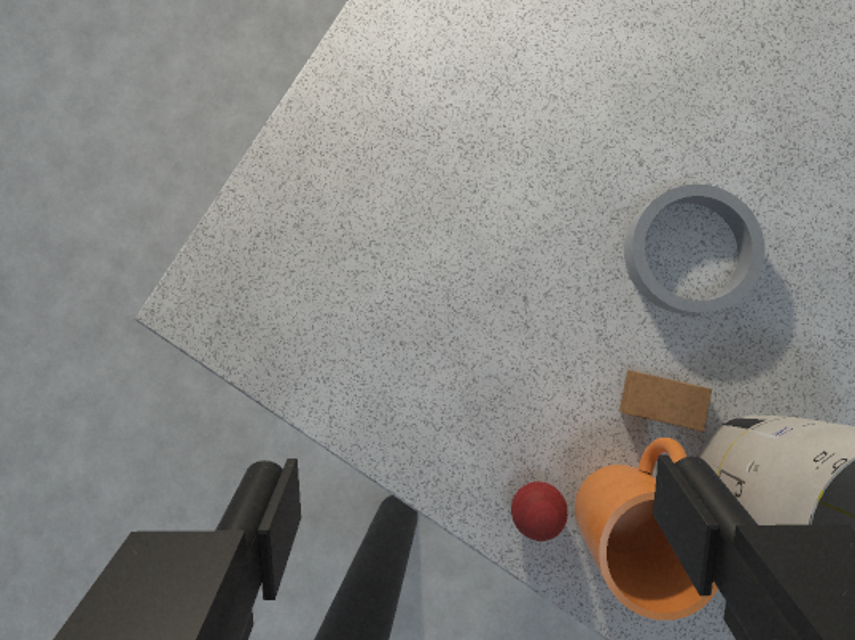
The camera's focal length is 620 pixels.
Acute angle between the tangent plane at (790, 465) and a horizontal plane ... 90°
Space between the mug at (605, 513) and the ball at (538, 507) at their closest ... 8 millimetres
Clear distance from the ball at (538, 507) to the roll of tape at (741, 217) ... 153 millimetres
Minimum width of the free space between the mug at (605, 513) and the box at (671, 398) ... 18 millimetres
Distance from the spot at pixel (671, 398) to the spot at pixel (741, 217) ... 140 millimetres
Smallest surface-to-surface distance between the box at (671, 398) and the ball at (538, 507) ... 72 millimetres
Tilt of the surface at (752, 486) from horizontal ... 89°
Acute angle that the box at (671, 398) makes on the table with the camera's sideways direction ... 13°
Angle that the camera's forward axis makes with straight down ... 4°
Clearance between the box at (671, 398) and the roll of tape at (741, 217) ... 50 millimetres
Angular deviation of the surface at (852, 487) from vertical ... 4°
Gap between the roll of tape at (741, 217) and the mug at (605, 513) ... 91 millimetres
